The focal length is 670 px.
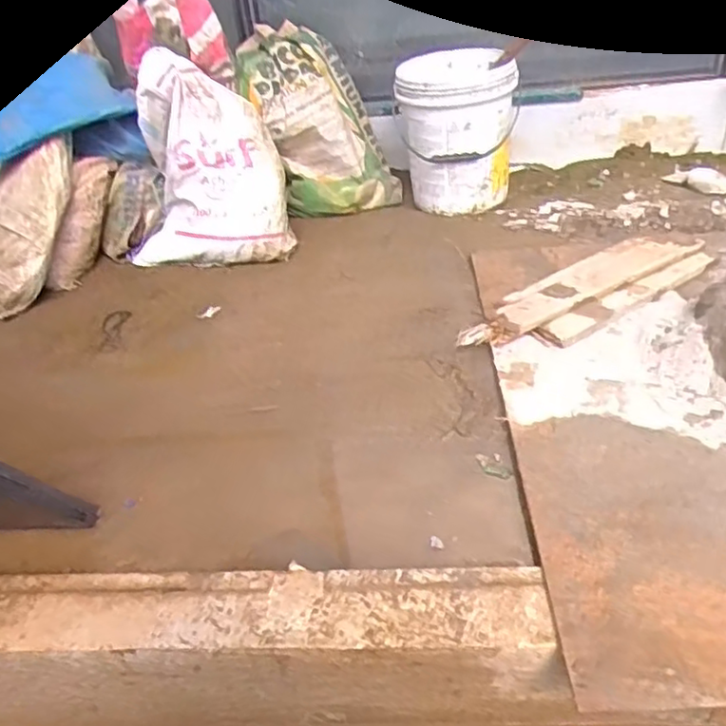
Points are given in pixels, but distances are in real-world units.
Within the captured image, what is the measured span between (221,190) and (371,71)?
72.3 cm

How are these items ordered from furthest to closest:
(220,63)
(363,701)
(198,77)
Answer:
(220,63) → (198,77) → (363,701)

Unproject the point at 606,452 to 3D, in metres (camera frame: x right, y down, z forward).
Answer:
(0.366, 0.135, 1.005)

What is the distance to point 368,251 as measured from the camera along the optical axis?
165.2 cm

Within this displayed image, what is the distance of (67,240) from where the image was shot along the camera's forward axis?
1.740 meters

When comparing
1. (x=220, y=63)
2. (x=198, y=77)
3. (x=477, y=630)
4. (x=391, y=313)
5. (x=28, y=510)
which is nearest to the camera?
(x=477, y=630)

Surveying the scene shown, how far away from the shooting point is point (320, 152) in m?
1.792

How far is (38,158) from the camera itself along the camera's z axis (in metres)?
1.734

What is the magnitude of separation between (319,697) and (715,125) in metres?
1.839

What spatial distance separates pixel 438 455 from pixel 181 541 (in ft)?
1.355

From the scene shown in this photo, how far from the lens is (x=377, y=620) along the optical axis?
83.0 centimetres

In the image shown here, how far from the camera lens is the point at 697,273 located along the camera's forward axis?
1336 millimetres

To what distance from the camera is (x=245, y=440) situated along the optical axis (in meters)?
1.153

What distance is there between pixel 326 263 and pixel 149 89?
57.8 cm

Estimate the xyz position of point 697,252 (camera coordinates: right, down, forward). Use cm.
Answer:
(69.1, -22.8, 138.2)

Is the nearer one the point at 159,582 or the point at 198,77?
the point at 159,582

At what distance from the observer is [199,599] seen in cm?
87.4

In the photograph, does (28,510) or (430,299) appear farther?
(430,299)

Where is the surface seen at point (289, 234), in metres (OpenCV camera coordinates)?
(-0.186, -0.326, 1.695)

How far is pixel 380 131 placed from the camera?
1.992 m

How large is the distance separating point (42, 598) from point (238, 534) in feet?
0.893

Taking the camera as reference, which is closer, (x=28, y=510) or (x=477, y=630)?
(x=477, y=630)

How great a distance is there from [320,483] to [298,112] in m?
1.073
